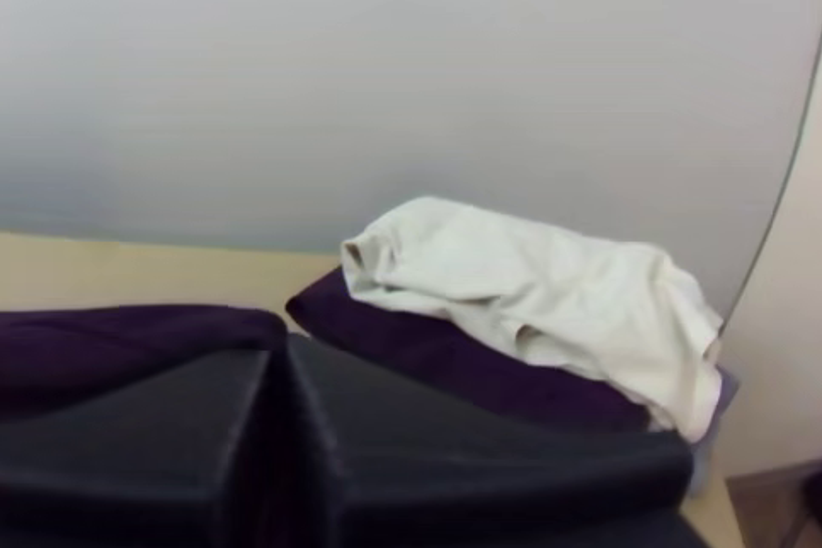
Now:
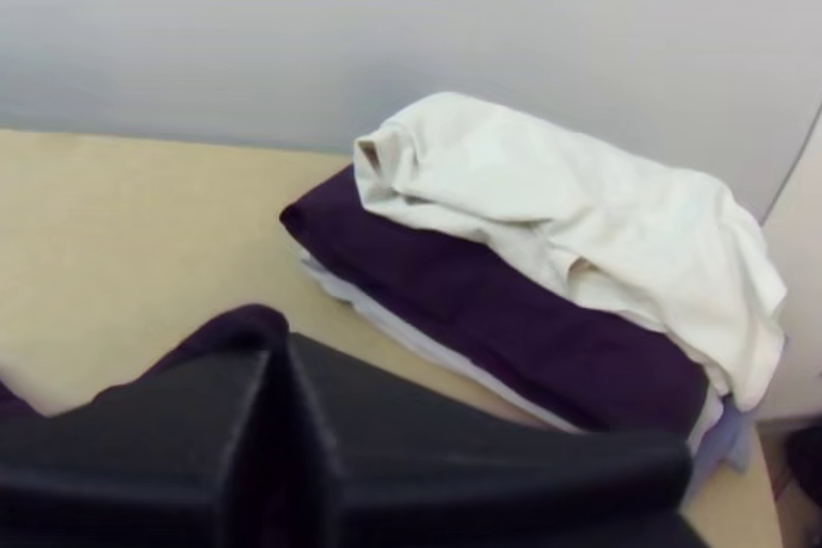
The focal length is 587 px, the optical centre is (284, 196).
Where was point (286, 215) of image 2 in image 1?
[290, 306]
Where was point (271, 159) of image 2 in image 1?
[279, 260]
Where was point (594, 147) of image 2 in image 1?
[547, 233]
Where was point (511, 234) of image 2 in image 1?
[469, 310]
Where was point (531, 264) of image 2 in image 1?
[487, 334]
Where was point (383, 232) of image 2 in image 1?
[367, 316]
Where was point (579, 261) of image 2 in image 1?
[524, 327]
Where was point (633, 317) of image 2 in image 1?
[575, 369]
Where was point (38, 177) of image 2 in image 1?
[77, 278]
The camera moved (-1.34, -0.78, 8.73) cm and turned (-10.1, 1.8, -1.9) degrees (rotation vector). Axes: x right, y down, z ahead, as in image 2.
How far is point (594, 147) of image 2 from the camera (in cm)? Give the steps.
In image 1: (547, 233)
Lens distortion: too large to triangulate
Depth by eye ~ 36.5 cm
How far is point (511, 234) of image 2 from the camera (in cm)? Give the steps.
In image 1: (469, 310)
Lens distortion: too large to triangulate
Depth by eye ~ 31.5 cm
